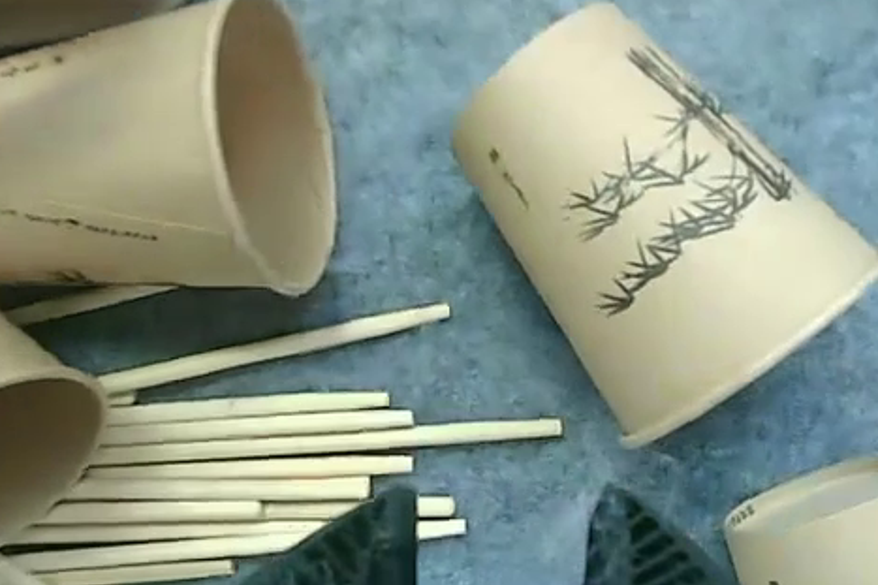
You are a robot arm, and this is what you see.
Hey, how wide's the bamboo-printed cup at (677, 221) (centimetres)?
5.9 centimetres
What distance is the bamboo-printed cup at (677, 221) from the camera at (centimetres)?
17.6 centimetres
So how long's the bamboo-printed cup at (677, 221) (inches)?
3.4 inches
